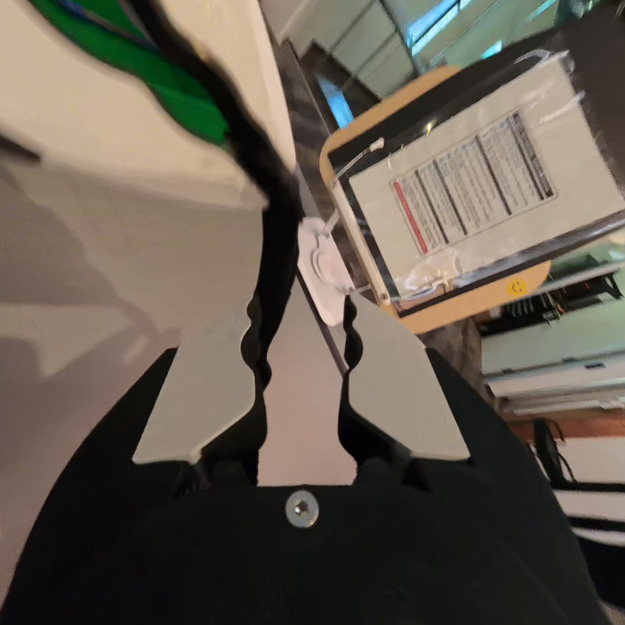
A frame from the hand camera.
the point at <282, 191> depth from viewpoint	85 millimetres.
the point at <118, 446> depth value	63 millimetres.
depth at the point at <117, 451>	62 millimetres.
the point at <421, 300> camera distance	443 millimetres.
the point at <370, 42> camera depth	3577 millimetres.
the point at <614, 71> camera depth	364 millimetres.
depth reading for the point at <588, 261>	4661 millimetres.
